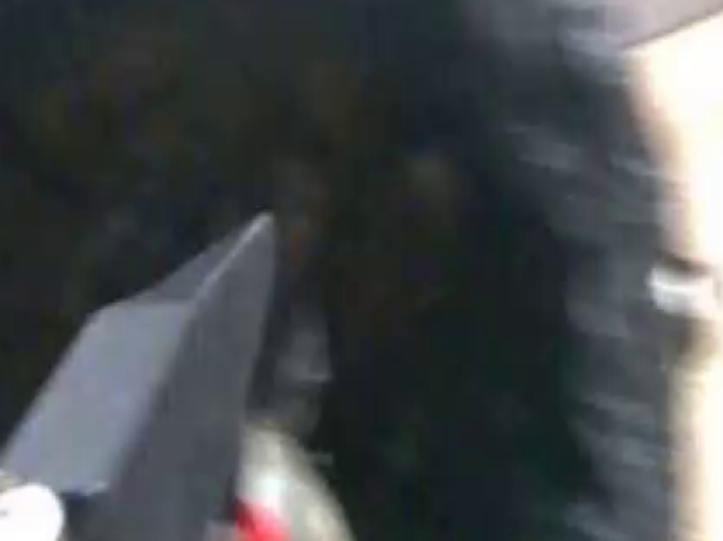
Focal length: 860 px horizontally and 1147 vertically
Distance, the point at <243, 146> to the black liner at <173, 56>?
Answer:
3.1 centimetres
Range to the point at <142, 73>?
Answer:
27.9 centimetres
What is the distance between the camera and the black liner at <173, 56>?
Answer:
27.7 centimetres
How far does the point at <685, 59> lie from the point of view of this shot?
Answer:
91.8 centimetres
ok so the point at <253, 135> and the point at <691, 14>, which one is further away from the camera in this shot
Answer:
the point at <691, 14>
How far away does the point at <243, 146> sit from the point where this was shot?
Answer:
28.7 centimetres
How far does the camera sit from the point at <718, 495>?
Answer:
52.7 centimetres
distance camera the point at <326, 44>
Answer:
25.8 centimetres
